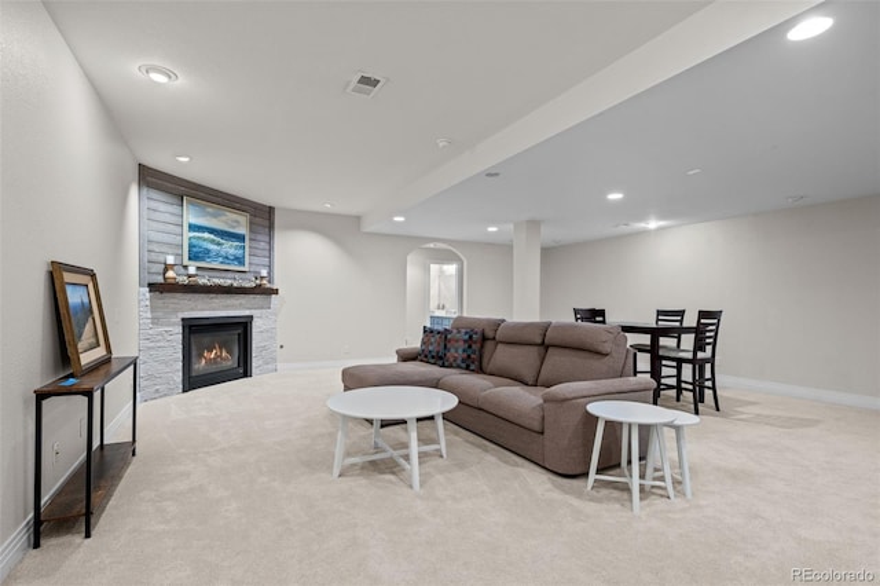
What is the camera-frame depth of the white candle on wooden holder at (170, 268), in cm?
516.8
